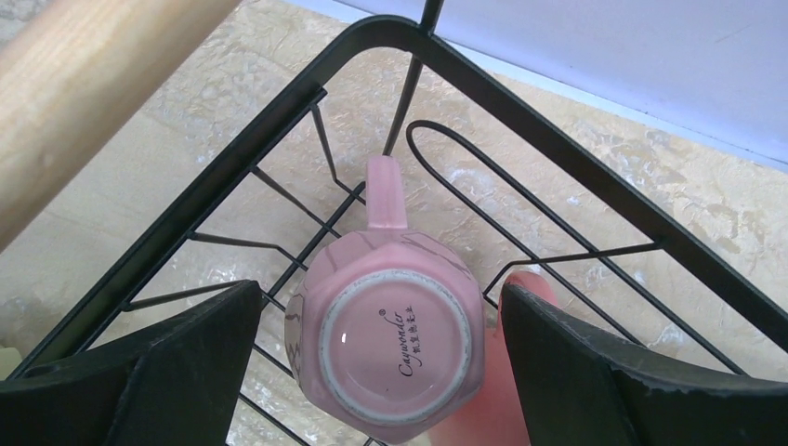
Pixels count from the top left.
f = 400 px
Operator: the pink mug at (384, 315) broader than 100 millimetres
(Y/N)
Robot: N
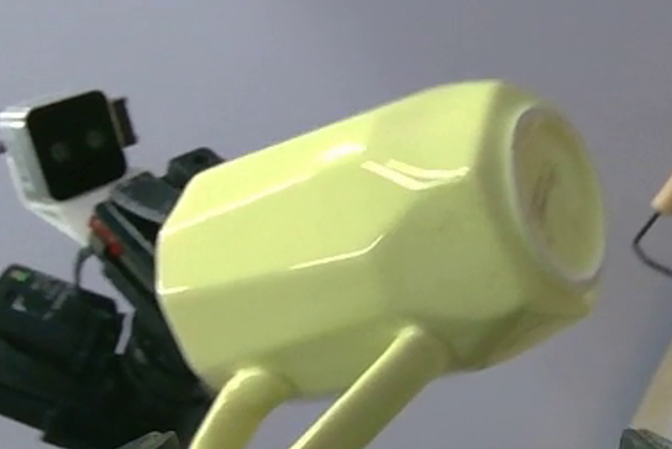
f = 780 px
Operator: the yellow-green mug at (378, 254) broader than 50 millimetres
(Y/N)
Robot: Y
